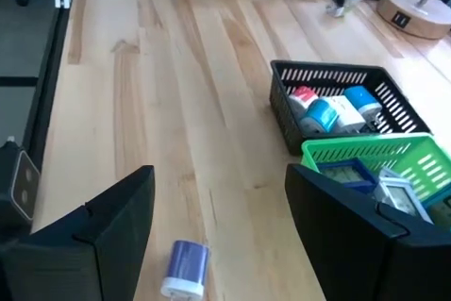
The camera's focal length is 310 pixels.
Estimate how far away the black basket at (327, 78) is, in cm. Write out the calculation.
True span ≈ 15.3 cm
Edge pixels: (273, 109), (399, 88)
Span in the image = √((399 - 273)² + (109 - 88)²) = 128 px
Distance = focal length · true span / span in the image = 310 · 15.3 / 128 = 37.1 cm
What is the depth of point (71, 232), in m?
0.06
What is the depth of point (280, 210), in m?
0.29
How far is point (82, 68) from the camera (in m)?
0.37
